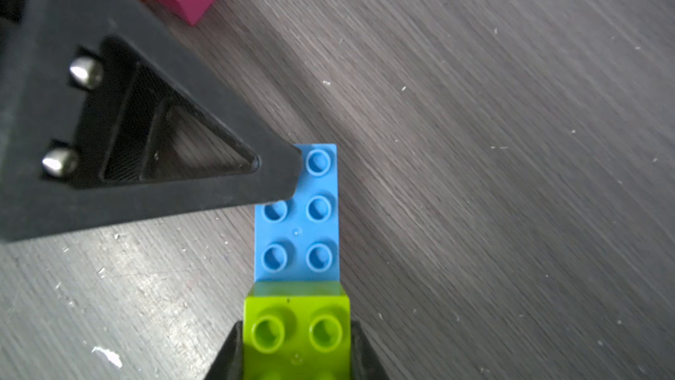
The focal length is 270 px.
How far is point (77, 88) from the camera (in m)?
0.066
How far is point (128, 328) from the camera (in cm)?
13.1
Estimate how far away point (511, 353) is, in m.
0.129
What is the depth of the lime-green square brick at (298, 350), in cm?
7.8
